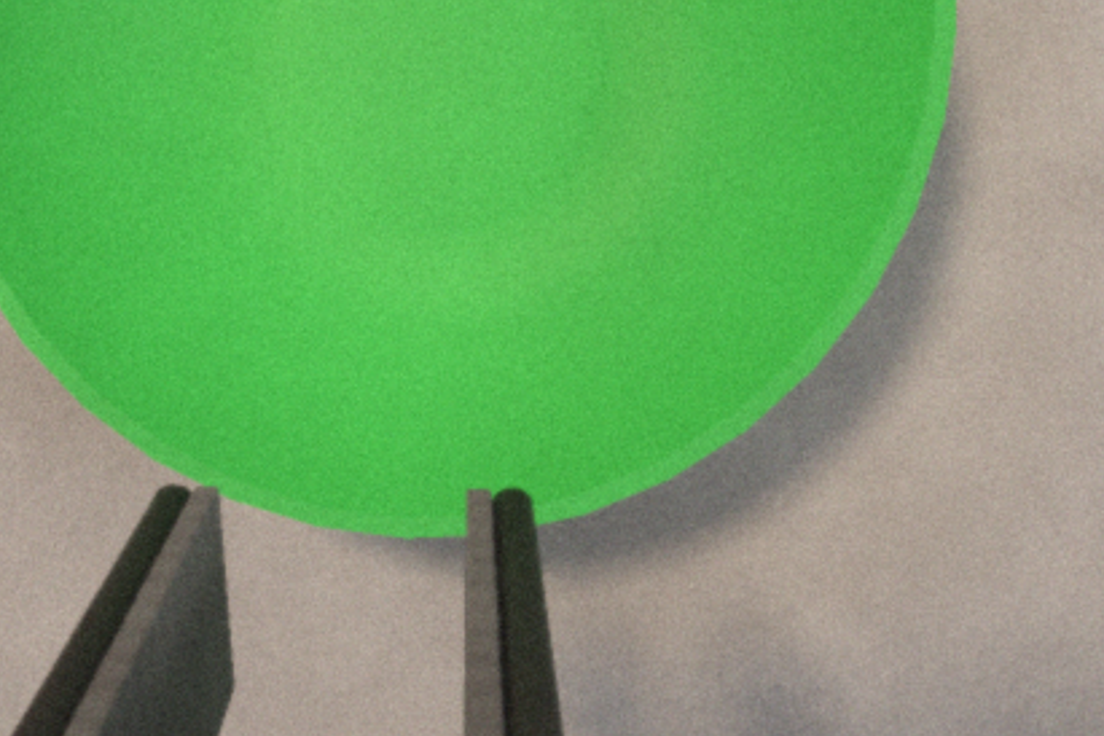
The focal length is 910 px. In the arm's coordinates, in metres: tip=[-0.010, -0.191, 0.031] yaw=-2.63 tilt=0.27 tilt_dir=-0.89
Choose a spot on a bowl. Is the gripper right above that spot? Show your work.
Bowl: pixel (431, 98)
Going straight down, the gripper lands at: (420, 422)
Gap right in the image ≈ 0.000 m
Gap up in the image ≈ 0.057 m
Image right, in the arm's axes = (cos(yaw), sin(yaw)) = (cos(-2.63), sin(-2.63)) = (-0.872, -0.490)
Image up, in the arm's axes = (-sin(yaw), cos(yaw)) = (0.490, -0.872)
Move = gap right × image right + gap up × image up = 0.000 × (-0.872, -0.490) + 0.057 × (0.490, -0.872) = (0.028, -0.050) m
New position = tip + move = (-0.010, -0.191) + (0.028, -0.050) = (0.018, -0.241) m
Length of the move = √(0.028² + (-0.050)²) = 0.057 m
Lined up (within 0.02 m)? 0.057 ≥ 0.02, so no
